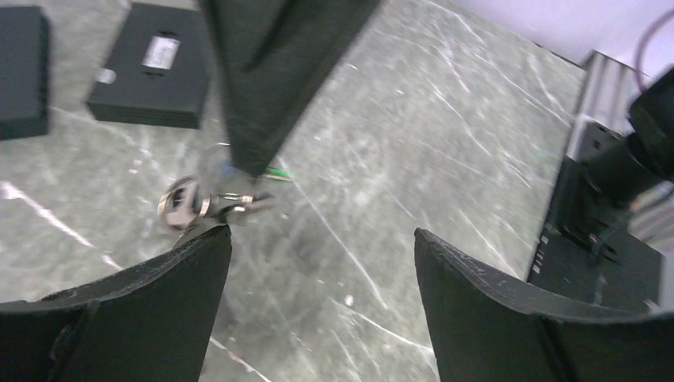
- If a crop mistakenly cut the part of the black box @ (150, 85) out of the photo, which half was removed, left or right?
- left
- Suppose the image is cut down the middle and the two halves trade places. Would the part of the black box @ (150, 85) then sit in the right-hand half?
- yes
